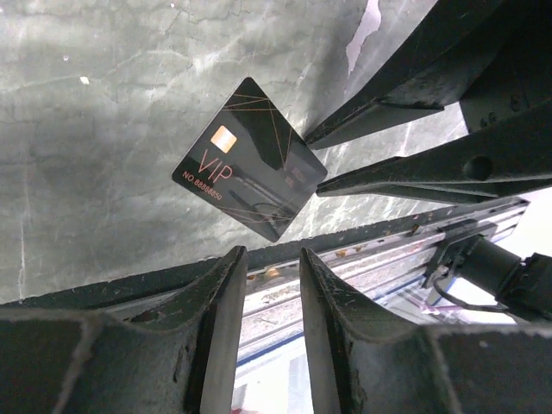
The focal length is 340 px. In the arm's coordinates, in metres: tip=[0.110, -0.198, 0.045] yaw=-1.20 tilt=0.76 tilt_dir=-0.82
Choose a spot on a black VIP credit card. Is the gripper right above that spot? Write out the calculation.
Black VIP credit card: pixel (250, 166)
Spot straight below the gripper: (232, 215)
Offset right in the image ≈ 0.013 m
Offset up in the image ≈ 0.024 m
Image right, in the arm's axes = (cos(yaw), sin(yaw)) = (cos(-1.20), sin(-1.20)) = (0.362, -0.932)
Image up, in the arm's axes = (-sin(yaw), cos(yaw)) = (0.932, 0.362)
Move = offset right × image right + offset up × image up = 0.013 × (0.362, -0.932) + 0.024 × (0.932, 0.362) = (0.027, -0.003) m
New position = tip + move = (0.110, -0.198) + (0.027, -0.003) = (0.137, -0.201) m
Distance to move = √(0.027² + (-0.003)²) = 0.027 m
Lined up (within 0.02 m)? 0.027 ≥ 0.02, so no
